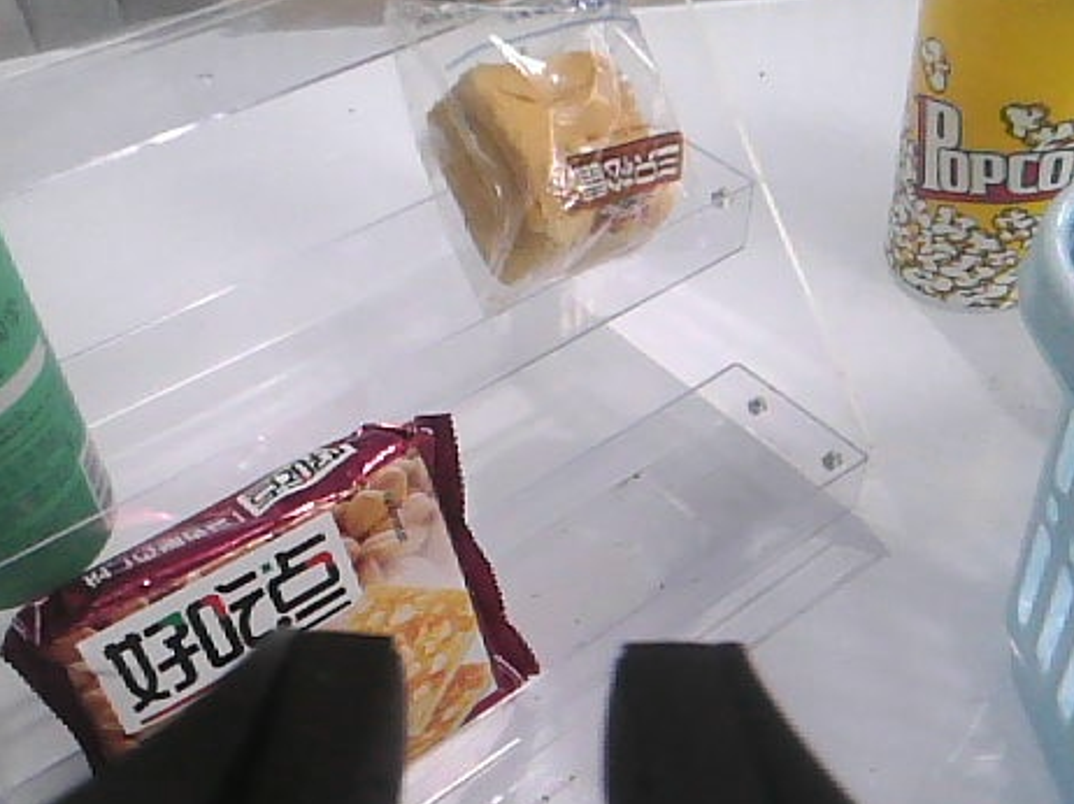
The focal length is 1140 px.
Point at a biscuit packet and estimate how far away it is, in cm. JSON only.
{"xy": [549, 140], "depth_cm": 39.4}
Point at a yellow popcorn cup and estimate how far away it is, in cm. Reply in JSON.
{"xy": [1044, 42], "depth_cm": 46.8}
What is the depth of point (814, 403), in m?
0.542
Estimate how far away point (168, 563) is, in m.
0.331
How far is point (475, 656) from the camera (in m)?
0.402
